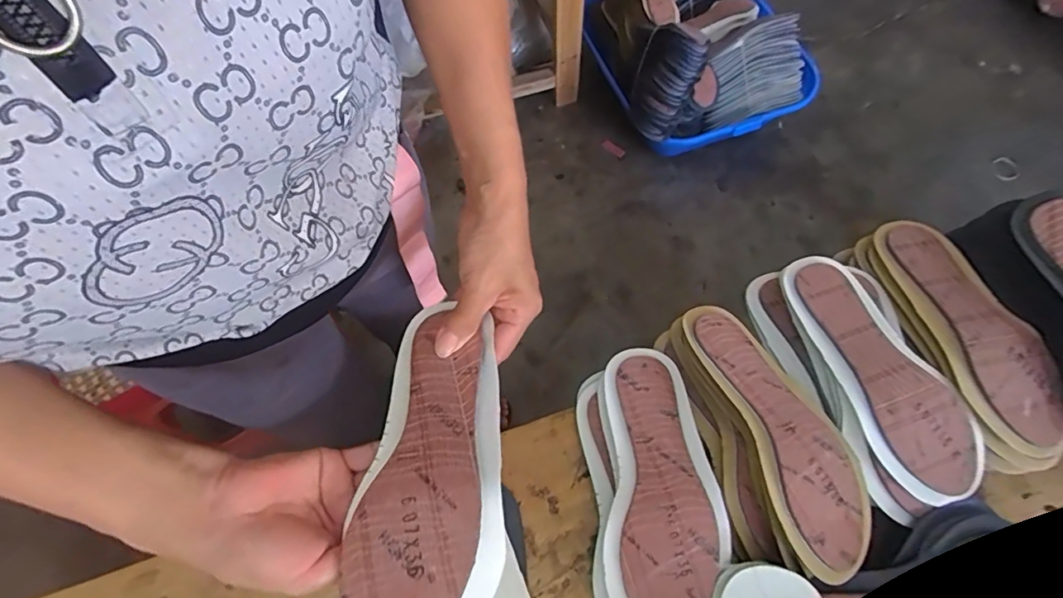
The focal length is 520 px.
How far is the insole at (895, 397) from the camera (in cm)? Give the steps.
Edge pixels: (804, 257), (966, 499)
True size ≈ 26.0 cm
Size in the image = sqrt((966 - 804)^2 + (499 - 257)^2) = 291 px
Depth = focal length * true size / size in the image = 520 * 26.0 / 291 = 46.5 cm
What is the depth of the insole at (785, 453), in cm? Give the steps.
Edge pixels: (704, 305), (856, 573)
True size ≈ 26.1 cm
Size in the image = sqrt((856 - 704)^2 + (573 - 305)^2) = 308 px
Depth = focal length * true size / size in the image = 520 * 26.1 / 308 = 44.1 cm
